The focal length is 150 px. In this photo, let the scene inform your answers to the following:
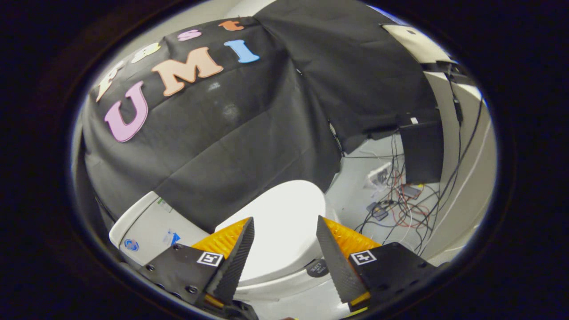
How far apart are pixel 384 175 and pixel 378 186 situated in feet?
0.23

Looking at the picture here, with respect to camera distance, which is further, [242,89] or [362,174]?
[362,174]

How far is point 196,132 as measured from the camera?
53.7cm

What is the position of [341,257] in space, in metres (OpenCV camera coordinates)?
(0.032, 0.062, 0.066)

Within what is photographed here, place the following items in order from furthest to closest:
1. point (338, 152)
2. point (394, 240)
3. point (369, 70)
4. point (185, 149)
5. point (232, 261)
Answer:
point (338, 152) > point (369, 70) > point (185, 149) > point (394, 240) > point (232, 261)

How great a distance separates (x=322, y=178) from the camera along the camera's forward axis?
926 millimetres

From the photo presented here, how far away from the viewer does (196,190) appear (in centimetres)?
56.0

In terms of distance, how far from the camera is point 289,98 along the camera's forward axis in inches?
31.62

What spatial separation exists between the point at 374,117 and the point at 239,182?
95.7 centimetres

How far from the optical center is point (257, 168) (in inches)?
28.53

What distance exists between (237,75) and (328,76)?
0.58 metres

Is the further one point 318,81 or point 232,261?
point 318,81

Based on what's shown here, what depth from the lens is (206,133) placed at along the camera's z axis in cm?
56.7

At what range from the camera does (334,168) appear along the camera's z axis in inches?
38.75

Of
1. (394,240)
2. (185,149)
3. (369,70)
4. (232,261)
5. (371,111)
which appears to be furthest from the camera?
(371,111)

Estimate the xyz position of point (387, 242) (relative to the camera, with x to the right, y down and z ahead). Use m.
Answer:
(0.342, 0.300, 0.343)

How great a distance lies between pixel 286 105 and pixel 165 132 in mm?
677

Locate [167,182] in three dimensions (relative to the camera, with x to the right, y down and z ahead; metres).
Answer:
(-0.530, 0.086, 0.474)

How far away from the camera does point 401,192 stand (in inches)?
18.26

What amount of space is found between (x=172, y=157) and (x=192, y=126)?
7.11 inches

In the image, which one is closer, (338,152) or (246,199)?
(246,199)

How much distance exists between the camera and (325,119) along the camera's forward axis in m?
0.93

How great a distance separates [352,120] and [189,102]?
989mm
